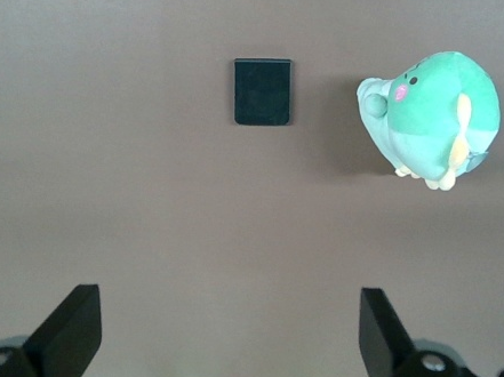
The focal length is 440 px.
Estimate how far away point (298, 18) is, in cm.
56.0
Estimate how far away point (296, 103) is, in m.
0.581
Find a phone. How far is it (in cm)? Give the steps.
Position in the image: (263, 91)
Opposite edges: (262, 58), (262, 125)
Span in the image = 125 - 58 = 67 px
Actual span ≈ 8.5 cm
Depth = focal length * actual span / span in the image = 440 * 8.5 / 67 = 55.8 cm
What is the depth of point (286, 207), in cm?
60.8
